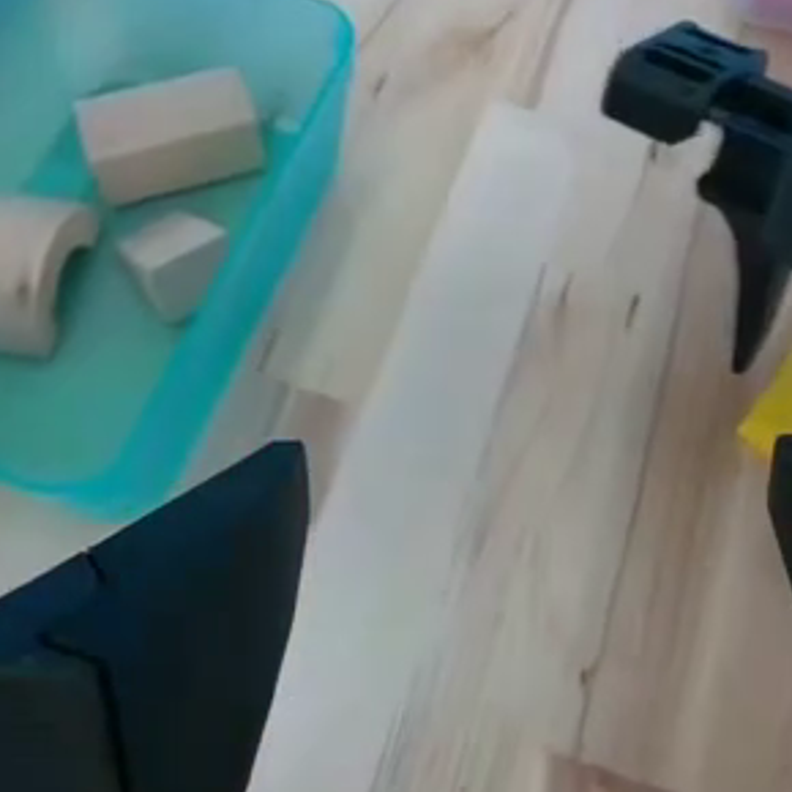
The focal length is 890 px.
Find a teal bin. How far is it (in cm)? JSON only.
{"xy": [94, 17], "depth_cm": 34.0}
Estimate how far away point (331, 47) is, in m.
0.312
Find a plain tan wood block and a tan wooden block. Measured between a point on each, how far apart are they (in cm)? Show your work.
Plain tan wood block: at (25, 233), depth ~ 29.9 cm
Tan wooden block: at (170, 129), depth ~ 32.0 cm
Gap in the image plane ~ 5.8 cm
Depth gap = 32.0 - 29.9 = 2.1 cm
Straight-line distance = sqrt(gap in the image plane**2 + depth gap**2) = sqrt(5.8**2 + 2.1**2) = 6.2 cm
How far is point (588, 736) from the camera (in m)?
0.268
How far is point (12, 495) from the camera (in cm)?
28.7
